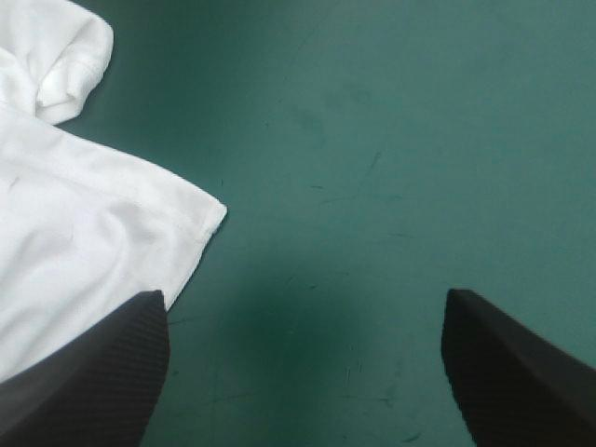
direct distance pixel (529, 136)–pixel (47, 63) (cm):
28
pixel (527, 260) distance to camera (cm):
26
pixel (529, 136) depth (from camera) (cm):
27
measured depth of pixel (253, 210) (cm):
26
